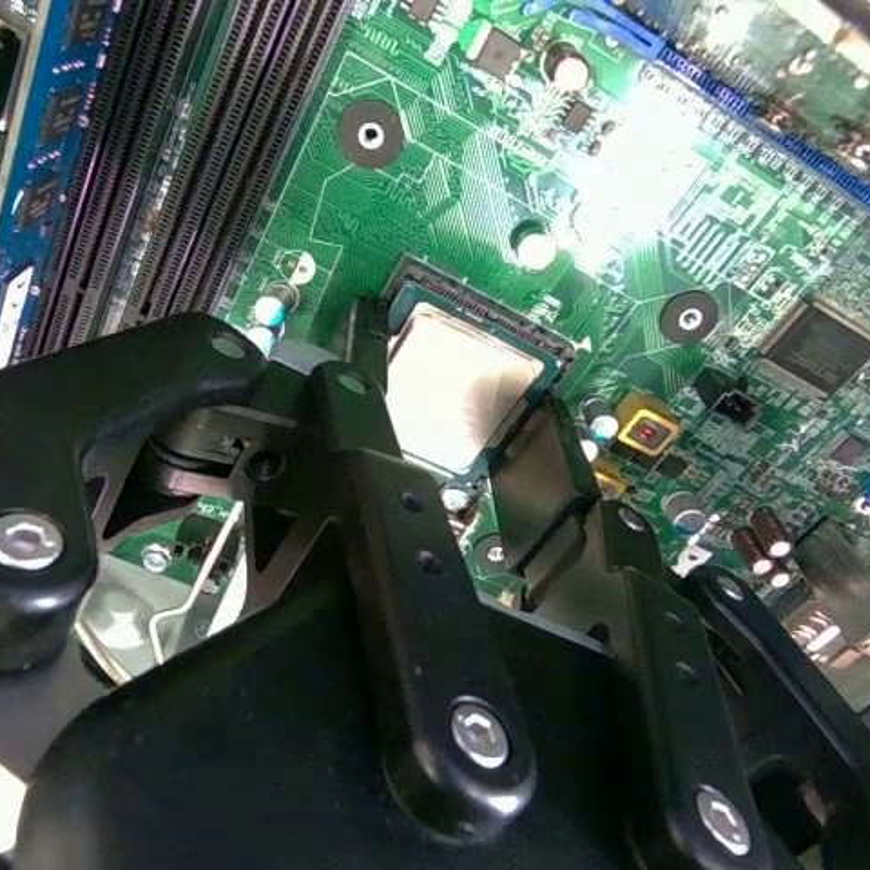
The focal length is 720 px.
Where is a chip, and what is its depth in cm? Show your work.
Pixel: (821, 345)
Edge pixels: (797, 381), (844, 314)
Size in pixels = √((844 - 797)² + (381 - 314)²) = 82 px
Actual size ≈ 1.7 cm
Distance from the camera = focal length · actual size / size in pixels = 720 · 1.7 / 82 = 14.9 cm
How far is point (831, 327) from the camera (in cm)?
15.0
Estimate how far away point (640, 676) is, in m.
0.084
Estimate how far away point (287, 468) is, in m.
0.110
